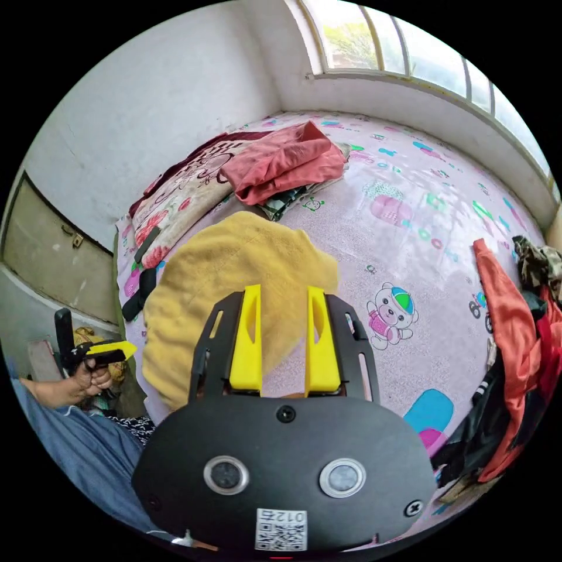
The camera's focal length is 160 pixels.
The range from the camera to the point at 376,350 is 343 mm.
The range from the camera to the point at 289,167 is 465 mm.
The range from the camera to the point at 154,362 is 272 mm.
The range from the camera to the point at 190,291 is 329 mm.
